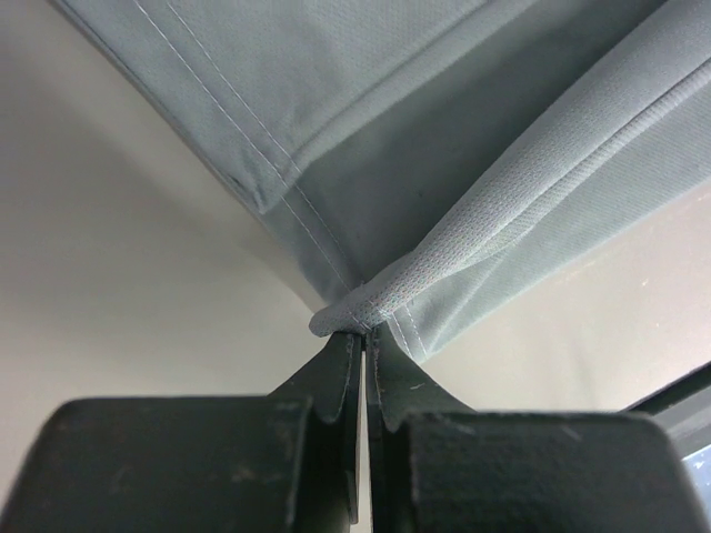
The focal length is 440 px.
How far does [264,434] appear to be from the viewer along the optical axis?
33 mm

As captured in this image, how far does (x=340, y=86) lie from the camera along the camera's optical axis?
0.132m

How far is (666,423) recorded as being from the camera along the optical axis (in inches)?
14.68

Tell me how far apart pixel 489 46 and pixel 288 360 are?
153mm

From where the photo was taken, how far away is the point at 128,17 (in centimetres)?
10.9

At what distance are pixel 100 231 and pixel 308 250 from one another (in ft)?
0.232

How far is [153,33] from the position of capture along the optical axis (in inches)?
4.46

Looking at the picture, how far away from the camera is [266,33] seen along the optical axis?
0.120 meters

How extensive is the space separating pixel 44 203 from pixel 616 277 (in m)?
0.260

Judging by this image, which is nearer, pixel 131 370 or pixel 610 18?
pixel 610 18

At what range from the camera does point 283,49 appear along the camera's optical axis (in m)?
0.124

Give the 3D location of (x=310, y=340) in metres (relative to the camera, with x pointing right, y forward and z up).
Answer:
(-0.023, 0.201, -0.034)

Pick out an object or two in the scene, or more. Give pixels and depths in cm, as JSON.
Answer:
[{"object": "grey cloth", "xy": [466, 133], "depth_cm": 15.8}]

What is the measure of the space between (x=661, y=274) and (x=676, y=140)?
105 mm

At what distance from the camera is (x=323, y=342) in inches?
8.02

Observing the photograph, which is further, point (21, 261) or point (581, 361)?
point (581, 361)

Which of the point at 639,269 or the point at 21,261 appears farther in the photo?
the point at 639,269

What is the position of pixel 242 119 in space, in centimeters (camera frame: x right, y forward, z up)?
(-3.6, 13.1, 4.5)
